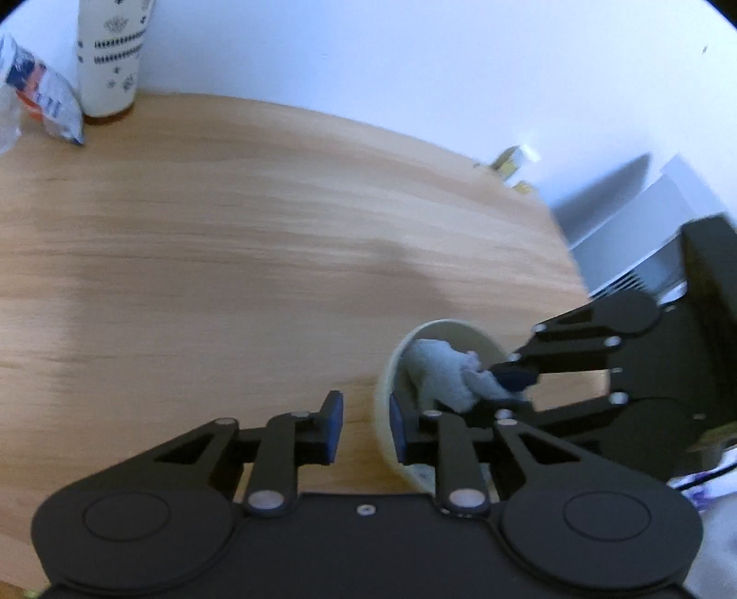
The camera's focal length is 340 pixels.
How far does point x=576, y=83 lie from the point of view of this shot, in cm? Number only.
35.7

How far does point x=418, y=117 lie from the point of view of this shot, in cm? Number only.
41.8

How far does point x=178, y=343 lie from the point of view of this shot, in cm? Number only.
20.4

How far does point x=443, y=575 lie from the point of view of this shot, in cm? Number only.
4.1

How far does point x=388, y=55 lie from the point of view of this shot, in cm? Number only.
32.4

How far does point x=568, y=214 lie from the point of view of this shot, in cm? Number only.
67.8

